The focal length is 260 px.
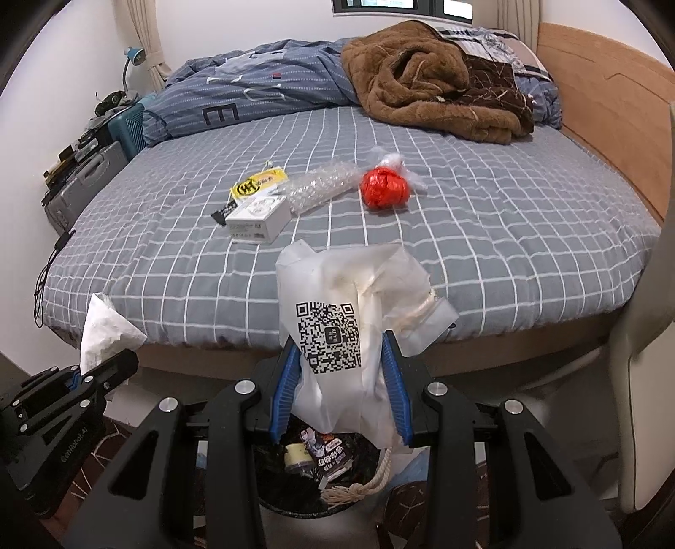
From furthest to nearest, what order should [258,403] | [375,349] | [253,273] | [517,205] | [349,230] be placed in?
[517,205] > [349,230] > [253,273] > [375,349] > [258,403]

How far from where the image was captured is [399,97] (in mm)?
657

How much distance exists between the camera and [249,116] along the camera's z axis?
82.7 cm

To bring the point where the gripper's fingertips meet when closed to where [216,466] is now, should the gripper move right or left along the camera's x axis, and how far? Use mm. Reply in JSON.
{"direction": "left", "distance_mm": 31}

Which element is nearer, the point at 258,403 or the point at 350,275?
the point at 258,403

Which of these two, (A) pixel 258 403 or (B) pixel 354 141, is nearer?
(A) pixel 258 403

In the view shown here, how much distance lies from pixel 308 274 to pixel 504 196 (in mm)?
471

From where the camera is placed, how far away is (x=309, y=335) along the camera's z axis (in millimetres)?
93

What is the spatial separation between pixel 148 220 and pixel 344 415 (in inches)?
22.30

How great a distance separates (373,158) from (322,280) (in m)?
0.40

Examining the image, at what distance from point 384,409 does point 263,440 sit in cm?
5.5

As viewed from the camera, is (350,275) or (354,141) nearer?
(350,275)

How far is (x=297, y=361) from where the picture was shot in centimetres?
9.4

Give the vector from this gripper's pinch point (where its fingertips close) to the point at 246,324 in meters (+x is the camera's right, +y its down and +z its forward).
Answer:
(-0.119, 0.022, 0.167)

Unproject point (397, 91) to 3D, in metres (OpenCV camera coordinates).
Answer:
(0.166, -0.572, 0.650)

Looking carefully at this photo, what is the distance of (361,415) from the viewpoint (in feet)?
0.32

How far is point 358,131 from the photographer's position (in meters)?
0.65

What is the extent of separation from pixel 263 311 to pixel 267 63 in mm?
1014

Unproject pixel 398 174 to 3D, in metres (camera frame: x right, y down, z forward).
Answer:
(0.089, -0.163, 0.394)

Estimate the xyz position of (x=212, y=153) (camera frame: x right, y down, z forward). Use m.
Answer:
(-0.395, -0.364, 0.648)

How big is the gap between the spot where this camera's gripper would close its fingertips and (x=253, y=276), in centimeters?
22.1

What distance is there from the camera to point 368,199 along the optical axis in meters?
0.37

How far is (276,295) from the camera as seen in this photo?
0.30 meters

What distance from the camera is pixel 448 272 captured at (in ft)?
1.00

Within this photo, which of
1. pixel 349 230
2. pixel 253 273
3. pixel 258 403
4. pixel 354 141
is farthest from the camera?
pixel 354 141

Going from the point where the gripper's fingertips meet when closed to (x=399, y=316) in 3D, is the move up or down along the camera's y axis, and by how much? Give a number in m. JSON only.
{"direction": "up", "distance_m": 0.019}

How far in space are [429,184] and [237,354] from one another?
439 millimetres
